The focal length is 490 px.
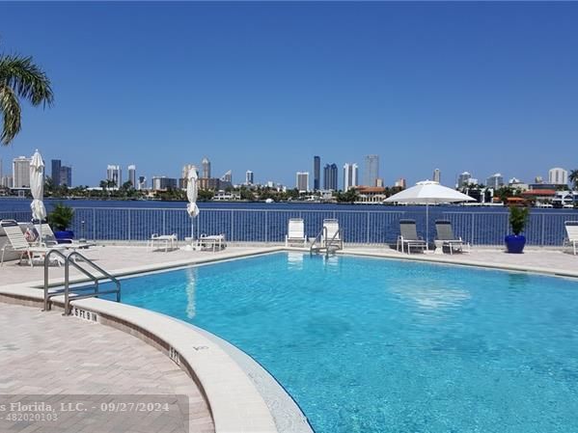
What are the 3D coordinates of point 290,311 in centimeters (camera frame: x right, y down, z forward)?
(3, 149, 776)

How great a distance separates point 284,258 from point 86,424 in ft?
34.7

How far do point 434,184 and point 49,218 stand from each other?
12.1 metres

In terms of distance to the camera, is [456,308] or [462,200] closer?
[456,308]

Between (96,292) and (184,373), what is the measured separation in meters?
3.15

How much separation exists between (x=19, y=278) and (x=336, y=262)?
751 centimetres

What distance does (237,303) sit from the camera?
8.21 meters

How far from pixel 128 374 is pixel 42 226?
9467mm

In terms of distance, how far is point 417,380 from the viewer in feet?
16.3

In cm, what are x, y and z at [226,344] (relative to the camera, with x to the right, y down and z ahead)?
(-68, 139, 533)

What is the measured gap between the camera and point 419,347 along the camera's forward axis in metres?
6.03

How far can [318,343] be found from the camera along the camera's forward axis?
6.10 m

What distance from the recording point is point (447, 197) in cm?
1503

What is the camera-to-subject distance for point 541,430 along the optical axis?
4.01 m

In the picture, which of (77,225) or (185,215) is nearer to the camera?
(77,225)

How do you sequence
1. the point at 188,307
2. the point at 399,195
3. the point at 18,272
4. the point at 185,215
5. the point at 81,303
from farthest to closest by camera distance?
the point at 185,215 > the point at 399,195 > the point at 18,272 > the point at 188,307 > the point at 81,303

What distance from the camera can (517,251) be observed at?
14.9 metres

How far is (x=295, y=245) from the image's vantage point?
15.6 meters

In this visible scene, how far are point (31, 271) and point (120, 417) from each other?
7669 mm

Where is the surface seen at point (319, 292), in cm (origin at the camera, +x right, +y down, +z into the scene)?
(57, 142, 922)

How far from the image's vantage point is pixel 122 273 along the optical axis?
9533 mm

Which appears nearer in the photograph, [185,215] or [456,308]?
[456,308]

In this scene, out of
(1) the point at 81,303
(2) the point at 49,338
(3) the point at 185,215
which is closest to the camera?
(2) the point at 49,338
